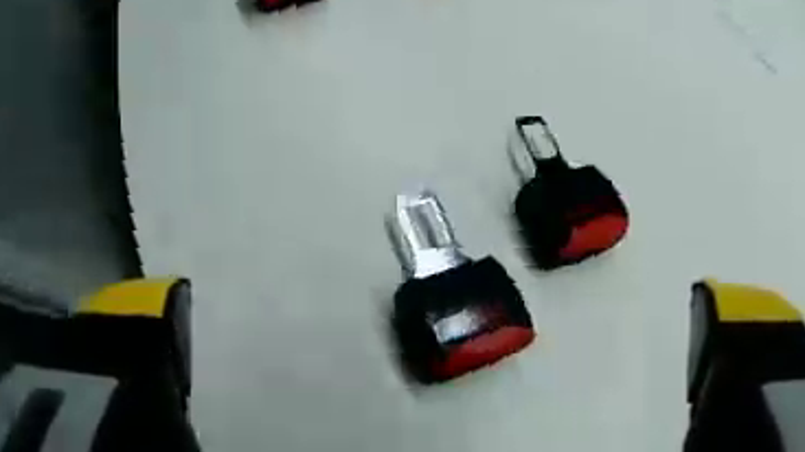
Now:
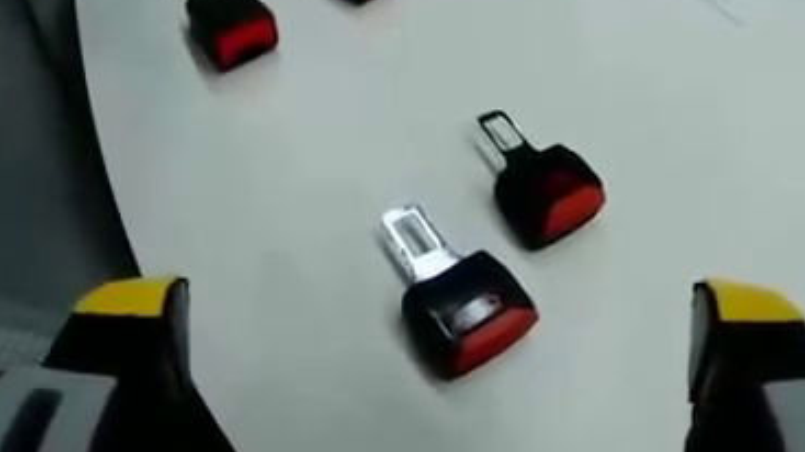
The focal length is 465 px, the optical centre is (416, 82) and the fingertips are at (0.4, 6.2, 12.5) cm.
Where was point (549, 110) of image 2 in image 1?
[584, 121]
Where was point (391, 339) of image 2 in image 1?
[377, 332]
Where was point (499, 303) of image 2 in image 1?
[497, 316]
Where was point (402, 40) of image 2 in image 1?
[454, 21]
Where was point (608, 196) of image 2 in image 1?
[630, 226]
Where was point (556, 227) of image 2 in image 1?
[573, 249]
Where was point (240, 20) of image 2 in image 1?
out of view
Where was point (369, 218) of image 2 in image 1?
[384, 199]
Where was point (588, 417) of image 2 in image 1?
[577, 442]
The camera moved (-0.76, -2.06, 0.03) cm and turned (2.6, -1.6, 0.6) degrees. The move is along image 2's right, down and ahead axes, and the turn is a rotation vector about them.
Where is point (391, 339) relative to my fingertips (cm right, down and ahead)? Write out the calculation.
In image 1: (377, 332)
Lens distortion: too large to triangulate
Depth by eye ≈ 19.2 cm
Right of the camera ≈ -1.2 cm
Down from the camera ≈ 11.9 cm
Offset = (right, down, depth) - fingertips = (-1.2, 11.9, 19.2) - (0.4, 6.2, 12.5) = (-1.6, 5.7, 6.7) cm
Between the fingers? no
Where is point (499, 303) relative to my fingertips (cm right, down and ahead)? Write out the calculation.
In image 1: (497, 316)
Lens distortion: too large to triangulate
Depth by eye ≈ 18.6 cm
Right of the camera ≈ 3.6 cm
Down from the camera ≈ 9.7 cm
Offset = (right, down, depth) - fingertips = (3.6, 9.7, 18.6) - (0.4, 6.2, 12.5) = (3.2, 3.5, 6.1) cm
Between the fingers? no
